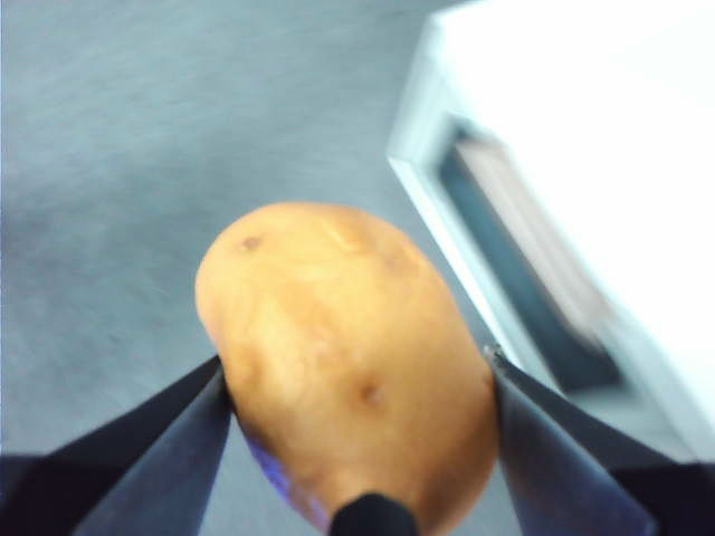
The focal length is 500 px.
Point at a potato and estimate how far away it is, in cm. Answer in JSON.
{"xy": [361, 380], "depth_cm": 8.9}
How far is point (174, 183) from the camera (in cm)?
46.1
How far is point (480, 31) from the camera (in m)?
0.299
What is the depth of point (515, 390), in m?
0.109
